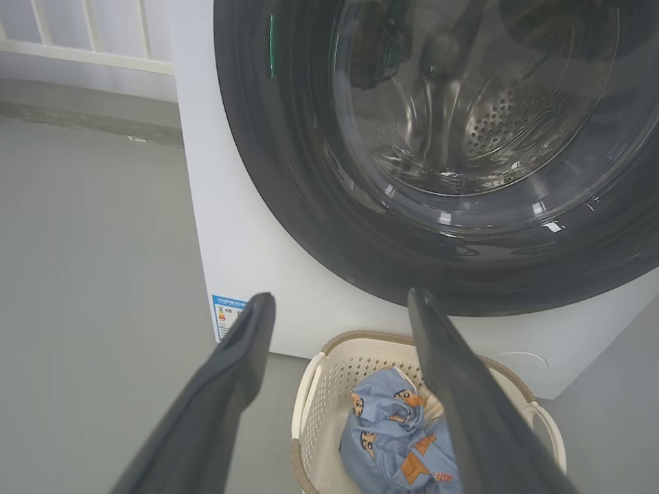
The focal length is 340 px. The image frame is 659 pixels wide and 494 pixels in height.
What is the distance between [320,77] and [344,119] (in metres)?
0.046

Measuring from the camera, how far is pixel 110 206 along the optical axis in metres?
0.877

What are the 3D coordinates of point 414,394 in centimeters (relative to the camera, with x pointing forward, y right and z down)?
(43.6, 11.1, 19.1)

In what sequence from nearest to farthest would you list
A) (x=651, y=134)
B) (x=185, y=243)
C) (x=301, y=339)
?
(x=651, y=134) < (x=301, y=339) < (x=185, y=243)

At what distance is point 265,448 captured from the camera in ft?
1.552

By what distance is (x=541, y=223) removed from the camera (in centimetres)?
35.2

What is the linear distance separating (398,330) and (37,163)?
1126mm

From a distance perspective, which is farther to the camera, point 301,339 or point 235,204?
point 301,339

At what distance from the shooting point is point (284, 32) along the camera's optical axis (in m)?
0.269

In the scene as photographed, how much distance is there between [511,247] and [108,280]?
2.344ft

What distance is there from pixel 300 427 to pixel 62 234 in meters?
0.729

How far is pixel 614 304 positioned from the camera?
1.318ft

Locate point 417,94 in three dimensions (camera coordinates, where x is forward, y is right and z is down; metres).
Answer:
(0.330, 0.088, -0.154)

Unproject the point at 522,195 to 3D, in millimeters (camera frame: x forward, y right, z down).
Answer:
(364, 217, -57)

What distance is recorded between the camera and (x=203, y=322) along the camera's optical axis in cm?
62.6

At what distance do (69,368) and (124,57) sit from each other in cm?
90.6

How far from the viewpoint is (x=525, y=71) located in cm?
30.1

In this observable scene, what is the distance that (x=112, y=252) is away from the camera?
2.466 ft

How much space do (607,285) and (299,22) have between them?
1.276 ft

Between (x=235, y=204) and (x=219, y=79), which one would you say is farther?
(x=235, y=204)

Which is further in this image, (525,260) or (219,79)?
(525,260)

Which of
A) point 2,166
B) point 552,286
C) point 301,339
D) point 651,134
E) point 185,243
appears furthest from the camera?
point 2,166

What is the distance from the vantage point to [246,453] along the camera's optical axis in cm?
46.6
